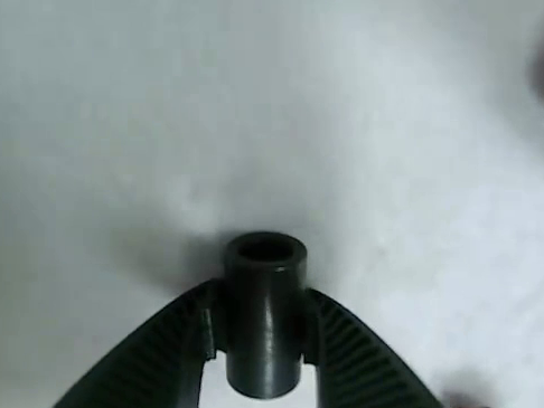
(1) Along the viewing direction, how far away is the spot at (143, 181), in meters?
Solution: 0.147m.
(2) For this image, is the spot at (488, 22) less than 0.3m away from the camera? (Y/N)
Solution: Y.
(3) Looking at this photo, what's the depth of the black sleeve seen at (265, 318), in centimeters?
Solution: 12.3cm.
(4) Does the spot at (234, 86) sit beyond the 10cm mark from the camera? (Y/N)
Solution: Y.
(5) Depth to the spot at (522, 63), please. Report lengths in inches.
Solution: 5.1in.
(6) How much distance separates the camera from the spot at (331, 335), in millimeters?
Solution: 110mm.
